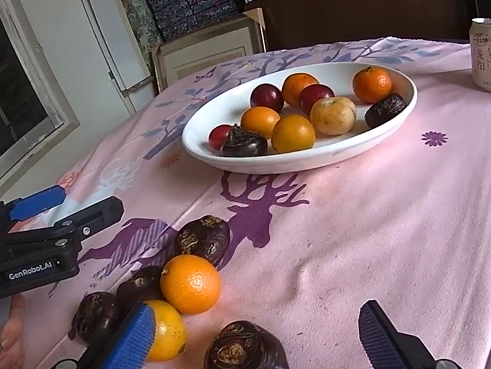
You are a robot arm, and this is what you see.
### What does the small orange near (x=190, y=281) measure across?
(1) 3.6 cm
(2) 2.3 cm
1

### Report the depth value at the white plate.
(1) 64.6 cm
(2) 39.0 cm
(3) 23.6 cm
2

